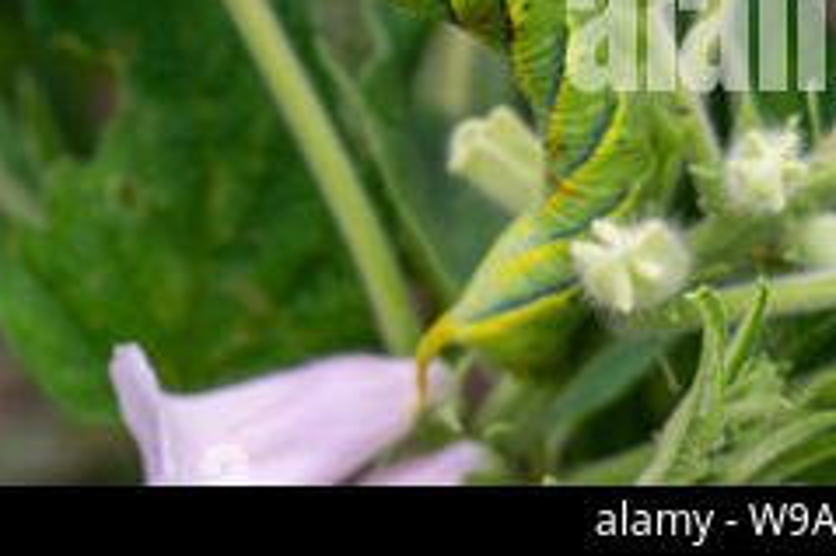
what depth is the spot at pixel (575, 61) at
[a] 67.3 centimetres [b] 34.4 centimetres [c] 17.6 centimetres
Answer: [c] 17.6 centimetres
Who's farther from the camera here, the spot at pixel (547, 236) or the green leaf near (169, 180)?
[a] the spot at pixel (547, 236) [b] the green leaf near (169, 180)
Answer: [b] the green leaf near (169, 180)
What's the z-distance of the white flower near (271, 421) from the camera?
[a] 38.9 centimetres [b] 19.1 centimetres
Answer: [b] 19.1 centimetres
